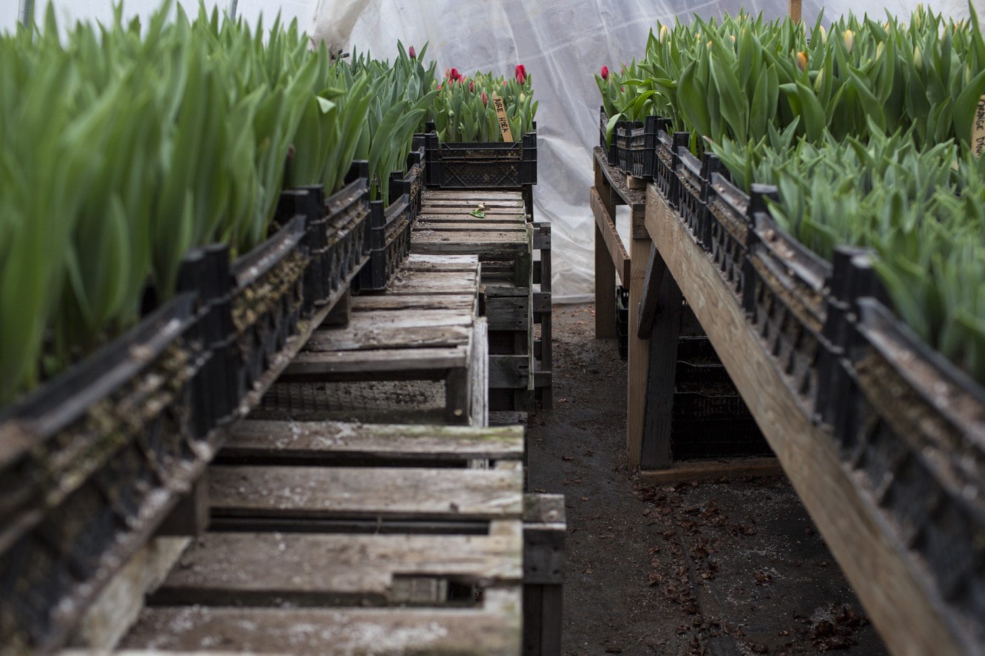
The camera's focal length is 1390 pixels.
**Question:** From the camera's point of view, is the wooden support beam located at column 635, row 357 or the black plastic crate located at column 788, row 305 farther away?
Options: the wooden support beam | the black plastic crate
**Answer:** the wooden support beam

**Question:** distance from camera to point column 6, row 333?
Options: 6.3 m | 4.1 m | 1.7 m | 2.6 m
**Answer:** 1.7 m

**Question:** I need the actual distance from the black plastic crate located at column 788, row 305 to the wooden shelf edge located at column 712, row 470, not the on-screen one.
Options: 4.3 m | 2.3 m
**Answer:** 2.3 m

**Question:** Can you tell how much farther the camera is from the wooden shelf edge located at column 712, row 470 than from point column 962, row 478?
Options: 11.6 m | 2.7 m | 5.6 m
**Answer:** 2.7 m

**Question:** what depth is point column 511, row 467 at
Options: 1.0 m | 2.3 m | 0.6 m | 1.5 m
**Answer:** 2.3 m

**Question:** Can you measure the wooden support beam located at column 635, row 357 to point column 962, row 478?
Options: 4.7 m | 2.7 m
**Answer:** 2.7 m

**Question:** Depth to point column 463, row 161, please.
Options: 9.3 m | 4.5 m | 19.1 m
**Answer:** 4.5 m

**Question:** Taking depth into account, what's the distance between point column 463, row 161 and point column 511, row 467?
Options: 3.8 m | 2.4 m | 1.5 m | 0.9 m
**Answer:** 2.4 m

